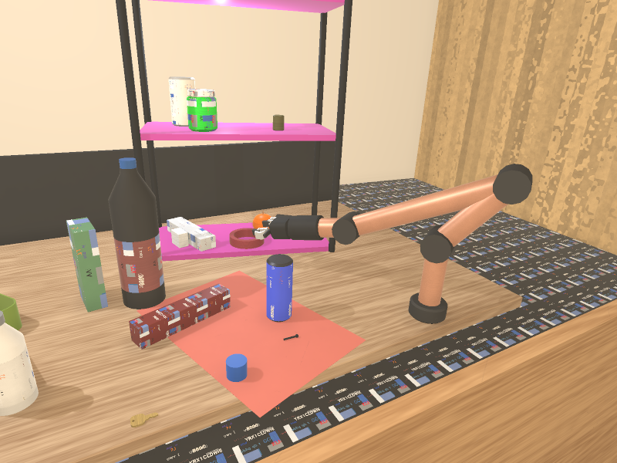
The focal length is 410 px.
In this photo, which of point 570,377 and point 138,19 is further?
point 138,19

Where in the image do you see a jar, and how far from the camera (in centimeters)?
[202,110], 99.2 centimeters

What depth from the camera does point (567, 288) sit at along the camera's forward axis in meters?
2.35

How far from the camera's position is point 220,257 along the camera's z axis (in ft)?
3.65

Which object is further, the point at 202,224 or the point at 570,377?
the point at 202,224

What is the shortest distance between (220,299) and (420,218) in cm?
44.6

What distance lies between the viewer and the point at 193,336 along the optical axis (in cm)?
79.1

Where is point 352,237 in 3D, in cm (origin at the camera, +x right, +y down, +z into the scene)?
(9.8, 1.3, 90.7)

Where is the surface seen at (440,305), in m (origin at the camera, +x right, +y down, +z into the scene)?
(0.279, 0.157, 0.864)

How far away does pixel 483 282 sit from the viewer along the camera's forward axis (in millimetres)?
1045

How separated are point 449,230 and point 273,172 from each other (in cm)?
81.2

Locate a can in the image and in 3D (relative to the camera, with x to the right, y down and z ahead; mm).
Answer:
[180,99], at (-332, -341, 1056)

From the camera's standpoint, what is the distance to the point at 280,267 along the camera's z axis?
793 millimetres

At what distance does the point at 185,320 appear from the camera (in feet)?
2.64

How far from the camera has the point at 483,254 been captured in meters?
2.74

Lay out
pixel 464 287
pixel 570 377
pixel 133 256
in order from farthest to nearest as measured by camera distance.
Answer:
pixel 464 287 → pixel 133 256 → pixel 570 377

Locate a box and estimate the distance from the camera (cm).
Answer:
[178, 315], 78.8 cm

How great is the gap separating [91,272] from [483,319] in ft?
2.79

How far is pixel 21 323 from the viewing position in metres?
0.80

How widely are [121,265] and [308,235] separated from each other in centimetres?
40.8
